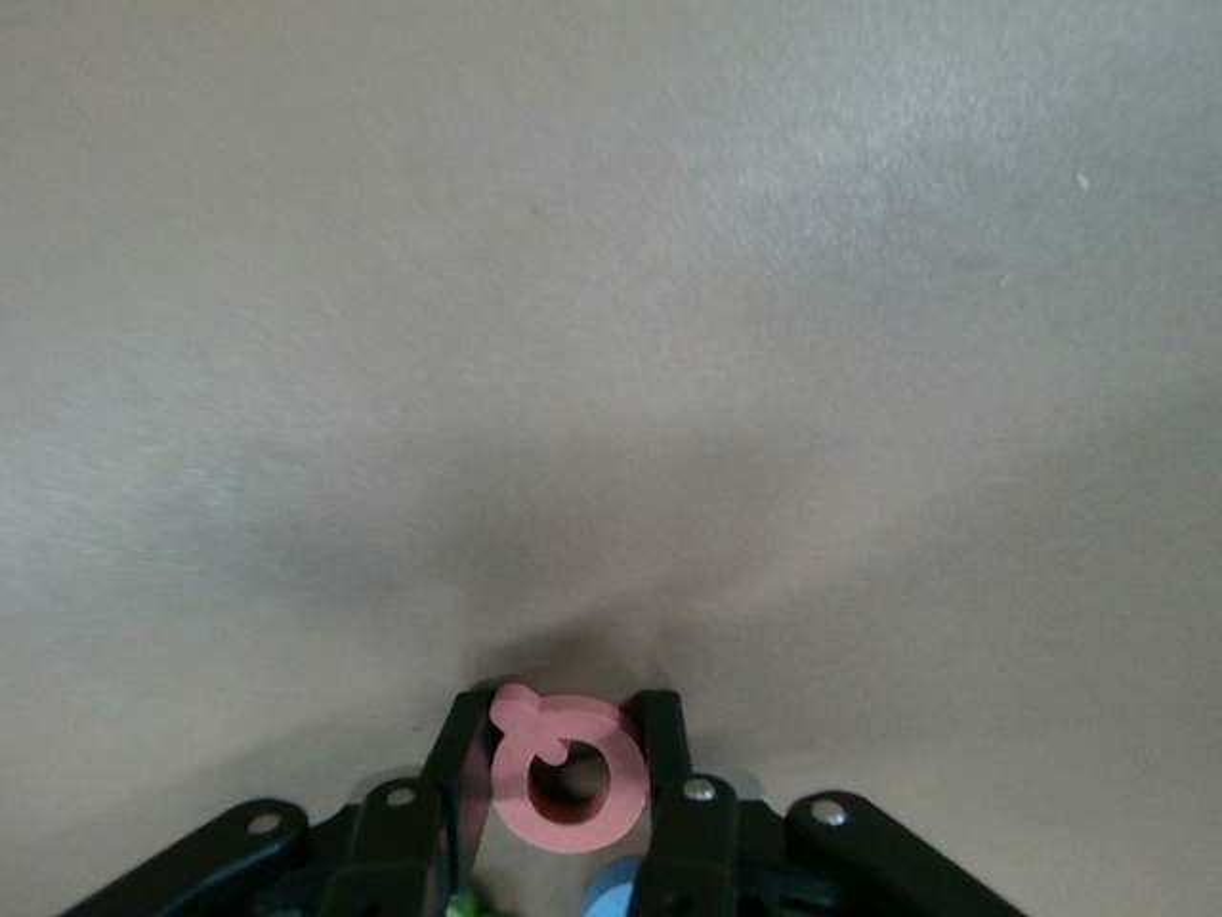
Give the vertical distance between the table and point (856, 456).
0.0 cm.
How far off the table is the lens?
14.9 cm.
